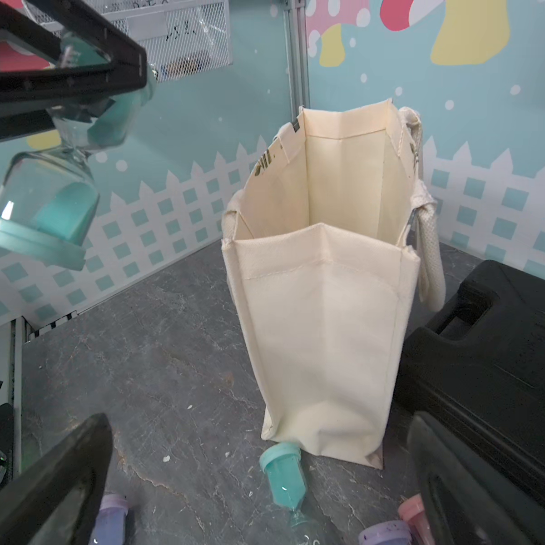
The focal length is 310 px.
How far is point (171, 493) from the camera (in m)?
0.328
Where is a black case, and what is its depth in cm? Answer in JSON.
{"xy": [542, 371], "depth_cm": 29.9}
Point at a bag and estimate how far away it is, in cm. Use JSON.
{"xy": [324, 267], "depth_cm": 21.4}
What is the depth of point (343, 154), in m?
0.400
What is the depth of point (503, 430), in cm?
26.7
